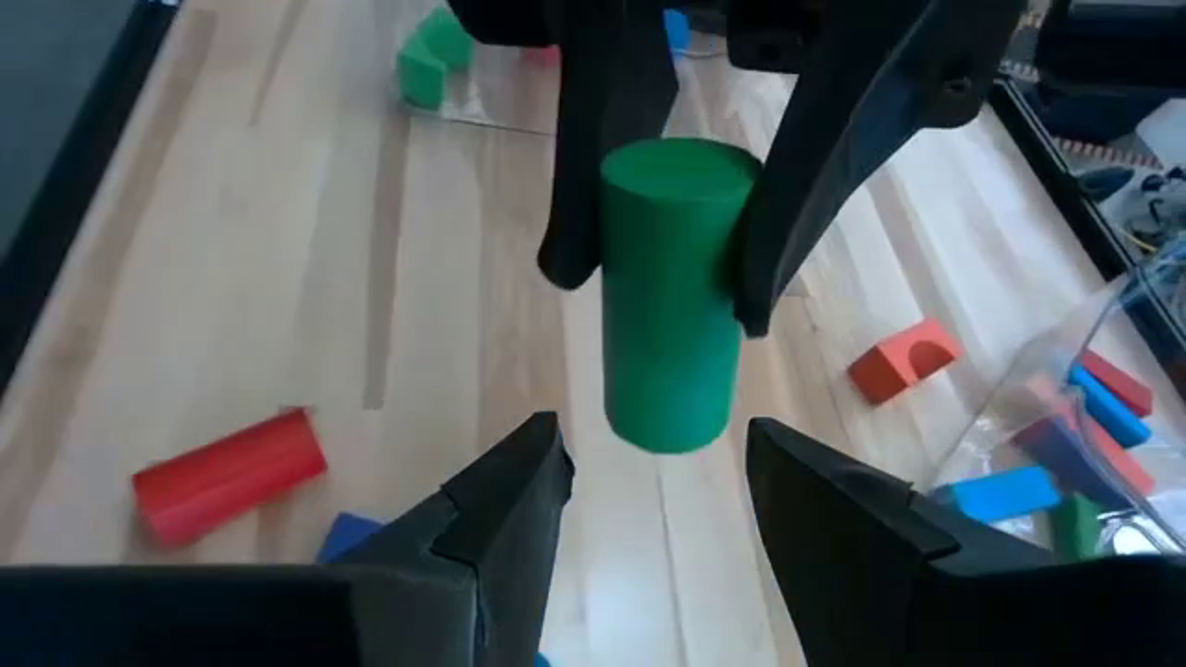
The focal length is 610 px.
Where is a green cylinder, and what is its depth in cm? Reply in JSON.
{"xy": [677, 182], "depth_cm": 10.5}
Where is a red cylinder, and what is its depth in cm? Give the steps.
Pixel: (208, 484)
Edge pixels: (215, 442), (242, 509)
Apparent span = sqrt((242 - 215)^2 + (509 - 442)^2) = 72 px
Actual span ≈ 2.7 cm
Distance = focal length * actual span / apparent span = 610 * 2.7 / 72 = 22.9 cm
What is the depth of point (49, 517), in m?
0.22
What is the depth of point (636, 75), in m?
0.13
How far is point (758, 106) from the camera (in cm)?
50.2
